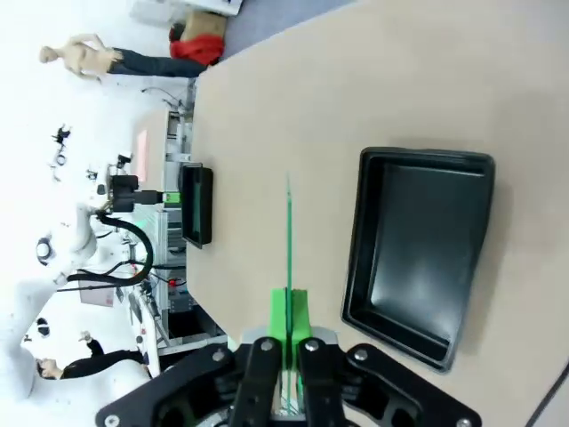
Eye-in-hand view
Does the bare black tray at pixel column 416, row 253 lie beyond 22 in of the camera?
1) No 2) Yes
1) No
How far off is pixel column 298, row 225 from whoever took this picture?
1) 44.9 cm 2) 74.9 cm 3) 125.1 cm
1) 44.9 cm
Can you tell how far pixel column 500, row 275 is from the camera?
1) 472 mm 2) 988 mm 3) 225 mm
3) 225 mm
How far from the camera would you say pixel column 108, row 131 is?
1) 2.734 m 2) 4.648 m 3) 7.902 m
1) 2.734 m
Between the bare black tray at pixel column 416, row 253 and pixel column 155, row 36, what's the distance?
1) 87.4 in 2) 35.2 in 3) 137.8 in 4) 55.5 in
3) 137.8 in
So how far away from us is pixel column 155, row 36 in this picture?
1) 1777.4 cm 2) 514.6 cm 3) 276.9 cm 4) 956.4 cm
3) 276.9 cm
